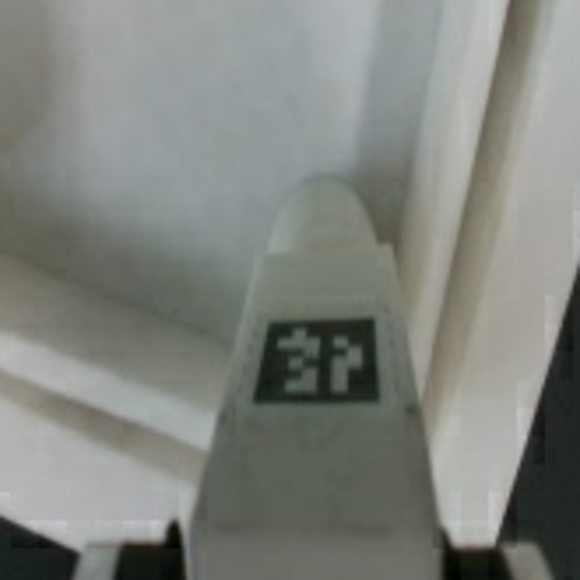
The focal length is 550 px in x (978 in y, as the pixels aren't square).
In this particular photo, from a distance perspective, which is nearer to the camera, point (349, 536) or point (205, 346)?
point (349, 536)

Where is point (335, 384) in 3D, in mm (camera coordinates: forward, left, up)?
(83, -7, -8)

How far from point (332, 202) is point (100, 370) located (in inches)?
2.63

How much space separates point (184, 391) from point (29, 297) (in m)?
0.047

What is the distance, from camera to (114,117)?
157mm

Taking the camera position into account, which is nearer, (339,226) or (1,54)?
(339,226)

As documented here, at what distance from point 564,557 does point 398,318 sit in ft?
0.428

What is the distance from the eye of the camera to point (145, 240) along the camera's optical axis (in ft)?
0.538

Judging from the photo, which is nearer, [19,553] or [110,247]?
[110,247]

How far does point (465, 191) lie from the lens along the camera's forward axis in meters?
0.141

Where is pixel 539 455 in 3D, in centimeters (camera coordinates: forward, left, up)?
(18.4, -8.1, -3.0)

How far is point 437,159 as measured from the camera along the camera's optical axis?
0.143 m

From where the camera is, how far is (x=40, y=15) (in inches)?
5.95

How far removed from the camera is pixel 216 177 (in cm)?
16.1

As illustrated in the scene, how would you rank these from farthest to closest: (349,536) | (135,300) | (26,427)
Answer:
(135,300)
(26,427)
(349,536)

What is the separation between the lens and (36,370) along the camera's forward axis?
0.145 metres

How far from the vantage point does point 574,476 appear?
0.185 meters

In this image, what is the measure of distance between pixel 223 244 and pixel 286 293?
68 mm

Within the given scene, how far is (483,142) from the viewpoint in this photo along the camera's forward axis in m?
0.140

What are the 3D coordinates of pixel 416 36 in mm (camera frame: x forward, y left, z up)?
(153, -34, 39)

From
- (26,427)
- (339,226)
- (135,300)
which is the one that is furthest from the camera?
(135,300)

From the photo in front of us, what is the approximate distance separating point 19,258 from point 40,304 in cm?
1.6
